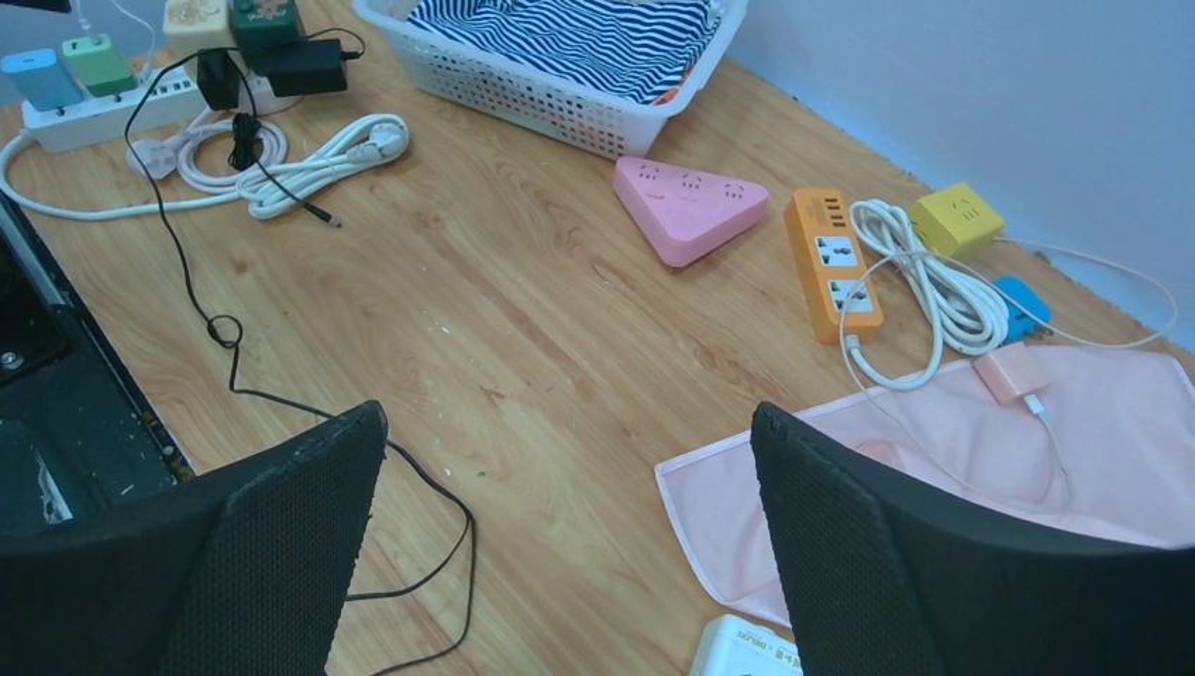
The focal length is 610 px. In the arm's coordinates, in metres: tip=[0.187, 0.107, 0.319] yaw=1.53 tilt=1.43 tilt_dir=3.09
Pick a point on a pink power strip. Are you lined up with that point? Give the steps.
Pink power strip: pixel (695, 207)
Spot straight below the gripper: (543, 605)
Offset right in the image ≈ 0.124 m
Offset up in the image ≈ 0.331 m
Image right, in the arm's axes = (cos(yaw), sin(yaw)) = (cos(1.53), sin(1.53)) = (0.041, 0.999)
Image up, in the arm's axes = (-sin(yaw), cos(yaw)) = (-0.999, 0.041)
Move = offset right × image right + offset up × image up = 0.124 × (0.041, 0.999) + 0.331 × (-0.999, 0.041) = (-0.326, 0.137) m
Goal = tip + move = (0.187, 0.107) + (-0.326, 0.137) = (-0.139, 0.244) m
Distance to move = √((-0.326)² + 0.137²) = 0.354 m
Lined up (within 0.02 m)? 0.354 ≥ 0.02, so no
